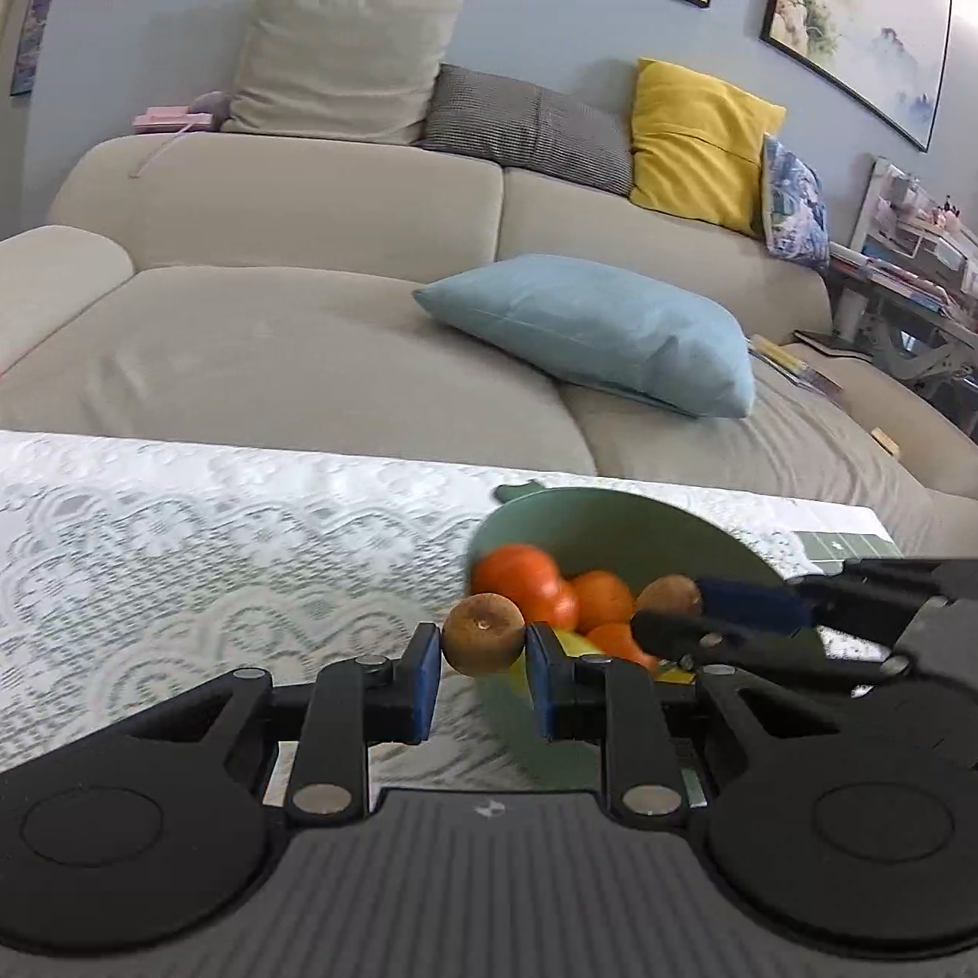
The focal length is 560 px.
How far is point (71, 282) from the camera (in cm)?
67.8
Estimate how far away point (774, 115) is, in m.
1.088
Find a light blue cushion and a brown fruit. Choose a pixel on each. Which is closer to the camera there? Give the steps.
Light blue cushion: pixel (605, 327), depth ≈ 65.9 cm
Brown fruit: pixel (484, 626), depth ≈ 14.7 cm
Depths: 14.7 < 65.9
Closer: brown fruit
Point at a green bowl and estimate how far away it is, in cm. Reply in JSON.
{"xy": [638, 538], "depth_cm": 34.5}
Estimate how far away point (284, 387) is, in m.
0.535
